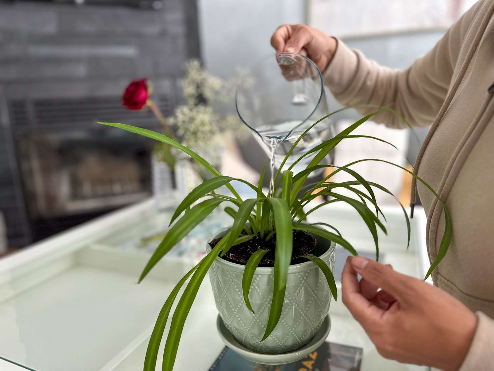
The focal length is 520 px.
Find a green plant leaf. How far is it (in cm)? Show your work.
Location: (173, 144)
Opposite edges: (98, 122), (241, 198)
Apparent span = √((241 − 98)² + (198 − 122)²) = 162 px
Physical span ≈ 18.0 cm
Distance = focal length × physical span / apparent span = 520 × 18.0 / 162 = 57.8 cm
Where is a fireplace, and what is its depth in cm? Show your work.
Location: (79, 160)
Opposite edges: (21, 186), (170, 110)
Apparent span = √((170 − 21)² + (186 − 110)²) = 167 px
Physical span ≈ 87.0 cm
Distance = focal length × physical span / apparent span = 520 × 87.0 / 167 = 270.9 cm
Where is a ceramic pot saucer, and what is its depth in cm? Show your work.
Location: (273, 356)
Opposite edges: (227, 346), (322, 343)
Apparent span = √((322 − 227)² + (346 − 343)²) = 95 px
Physical span ≈ 11.0 cm
Distance = focal length × physical span / apparent span = 520 × 11.0 / 95 = 60.2 cm
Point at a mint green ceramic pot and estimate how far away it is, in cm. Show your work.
Location: (260, 296)
Opposite edges: (216, 303), (330, 300)
Apparent span = √((330 − 216)² + (303 − 300)²) = 114 px
Physical span ≈ 12.6 cm
Distance = focal length × physical span / apparent span = 520 × 12.6 / 114 = 57.5 cm
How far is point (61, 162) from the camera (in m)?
2.751
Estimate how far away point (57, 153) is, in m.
2.720
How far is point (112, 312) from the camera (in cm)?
84.2
